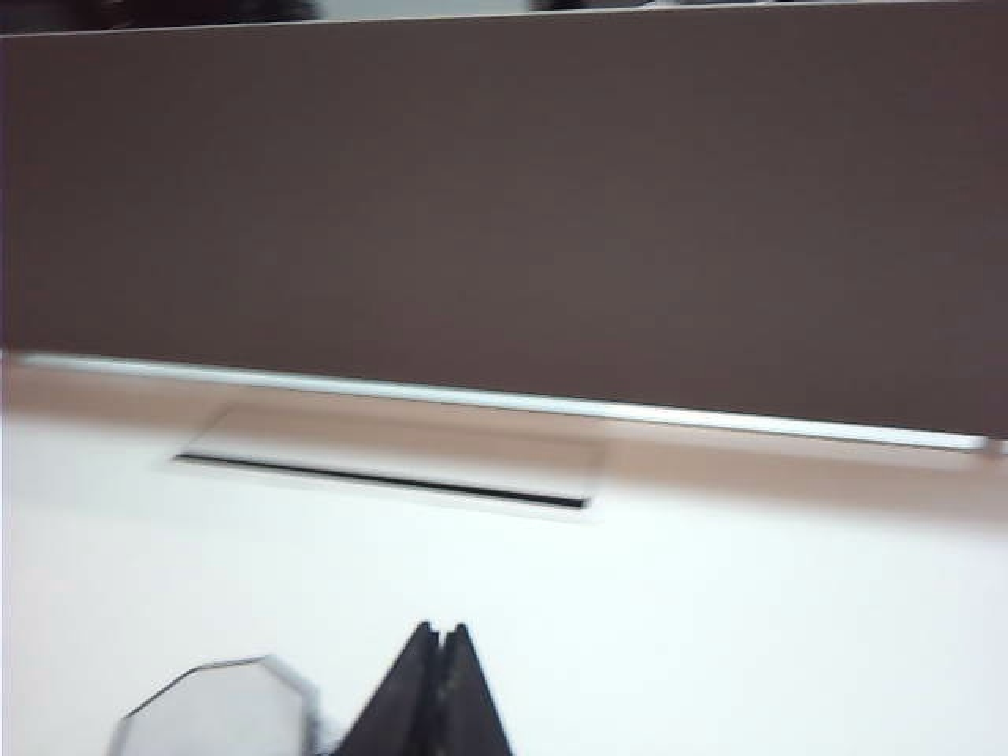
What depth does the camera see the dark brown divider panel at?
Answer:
Somewhere near 52.1 cm.
